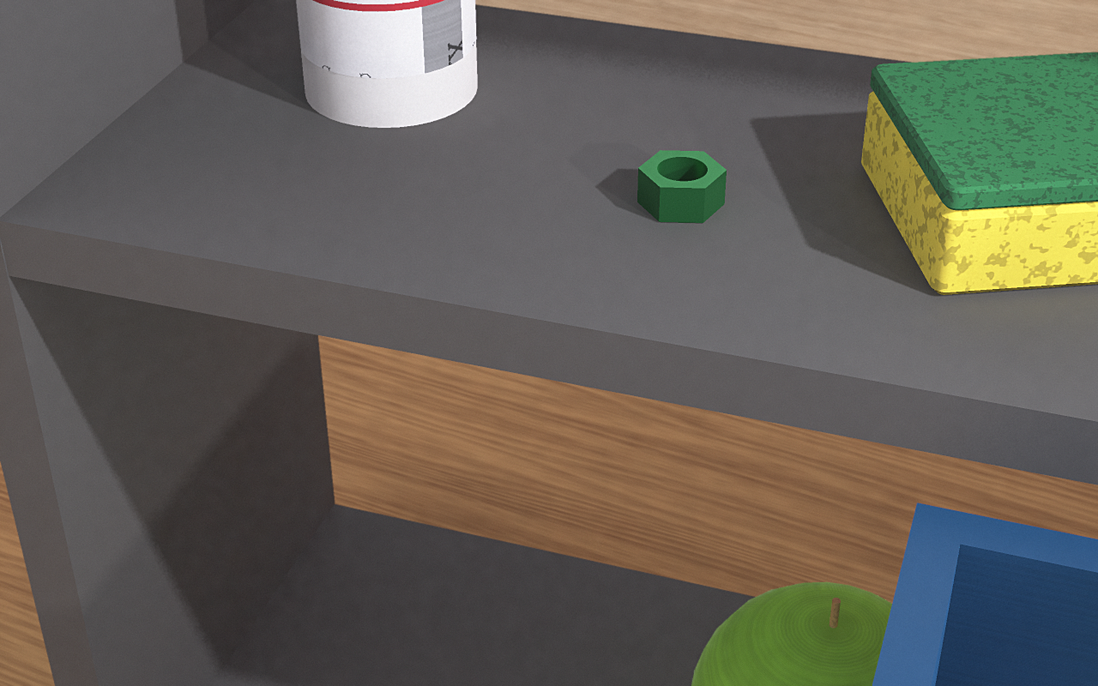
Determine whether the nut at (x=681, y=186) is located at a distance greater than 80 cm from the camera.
no
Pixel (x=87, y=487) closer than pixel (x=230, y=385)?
yes
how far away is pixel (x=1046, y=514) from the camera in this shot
about 69.8 cm
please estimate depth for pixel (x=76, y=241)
about 42.1 cm
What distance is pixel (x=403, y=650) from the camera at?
about 61.3 cm
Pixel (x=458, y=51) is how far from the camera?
about 46.5 cm
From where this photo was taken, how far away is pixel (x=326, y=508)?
about 67.3 cm
